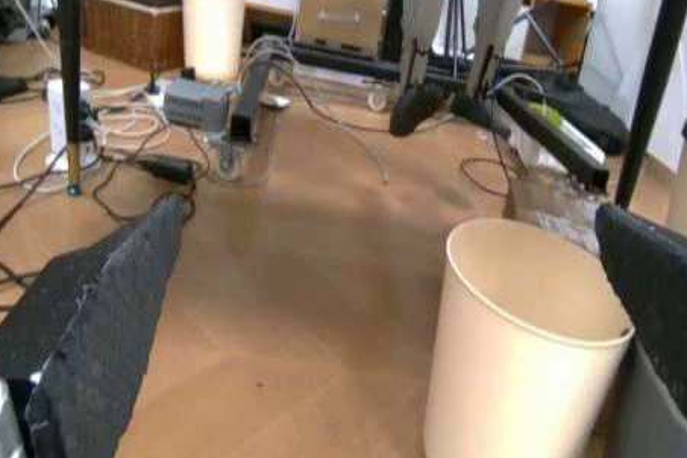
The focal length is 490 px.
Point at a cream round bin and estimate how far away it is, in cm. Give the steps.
Position in the image: (534, 334)
Opposite edges: (433, 368), (607, 389)
Size in pixels = sqrt((607 - 433)^2 + (389 - 368)^2) = 175 px
Real size: about 19.3 cm
Distance from the camera = focal length * real size / size in pixels = 490 * 19.3 / 175 = 54.0 cm
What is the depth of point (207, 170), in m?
1.300
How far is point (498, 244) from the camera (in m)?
0.686
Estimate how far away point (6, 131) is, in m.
1.282
